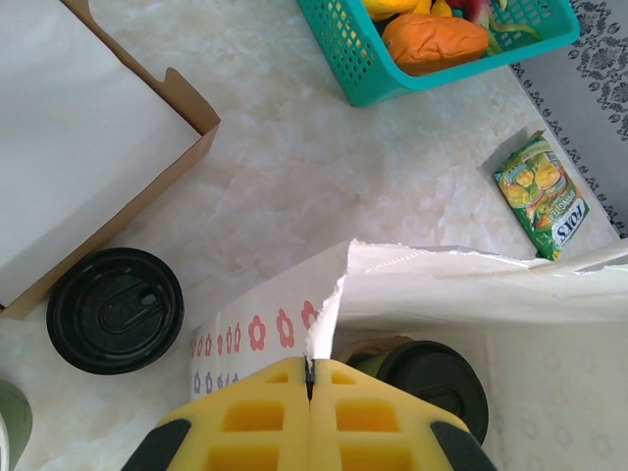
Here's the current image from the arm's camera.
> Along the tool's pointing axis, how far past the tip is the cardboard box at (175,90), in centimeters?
27.8 cm
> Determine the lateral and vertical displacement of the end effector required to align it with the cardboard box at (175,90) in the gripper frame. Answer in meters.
0.115 m to the left, 0.042 m up
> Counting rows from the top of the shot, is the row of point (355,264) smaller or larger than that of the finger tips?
smaller
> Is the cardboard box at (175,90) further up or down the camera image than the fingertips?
up
